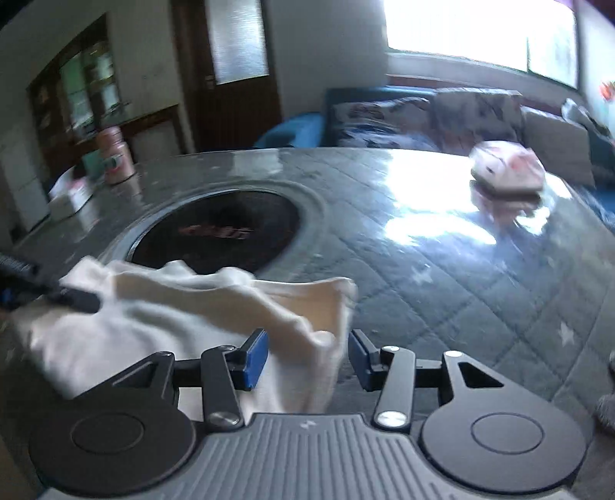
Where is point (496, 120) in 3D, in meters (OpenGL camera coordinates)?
(1.162, 0.903, -1.305)

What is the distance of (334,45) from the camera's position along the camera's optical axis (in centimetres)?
150.7

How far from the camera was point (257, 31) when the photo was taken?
5.721ft

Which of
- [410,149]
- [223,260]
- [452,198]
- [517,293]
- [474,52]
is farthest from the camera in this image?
[474,52]

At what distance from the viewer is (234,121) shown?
2.183 m

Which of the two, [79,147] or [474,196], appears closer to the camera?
[474,196]

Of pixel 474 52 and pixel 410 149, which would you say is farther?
pixel 474 52

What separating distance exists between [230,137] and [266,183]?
2.180 metres

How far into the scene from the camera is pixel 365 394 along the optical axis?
6.11 inches

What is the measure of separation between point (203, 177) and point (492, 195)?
1.655ft

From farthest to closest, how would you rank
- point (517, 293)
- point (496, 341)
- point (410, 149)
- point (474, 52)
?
point (474, 52) > point (410, 149) > point (517, 293) > point (496, 341)

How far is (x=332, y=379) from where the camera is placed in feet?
0.492

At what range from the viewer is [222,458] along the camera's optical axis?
0.140 feet

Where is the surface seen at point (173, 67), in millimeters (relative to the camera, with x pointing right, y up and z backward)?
(-1133, 1685, -1790)

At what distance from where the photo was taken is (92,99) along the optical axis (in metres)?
2.118

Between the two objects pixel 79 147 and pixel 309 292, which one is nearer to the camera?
pixel 309 292

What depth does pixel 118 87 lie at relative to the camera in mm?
1937

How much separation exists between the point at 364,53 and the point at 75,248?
197.1cm

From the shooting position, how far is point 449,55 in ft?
5.806

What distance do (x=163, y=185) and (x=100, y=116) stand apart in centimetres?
310.5

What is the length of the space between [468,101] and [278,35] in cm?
135.3

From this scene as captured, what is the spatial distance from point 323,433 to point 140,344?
0.178 meters

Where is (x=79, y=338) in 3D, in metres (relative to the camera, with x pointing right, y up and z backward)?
(-0.186, -0.058, -0.172)
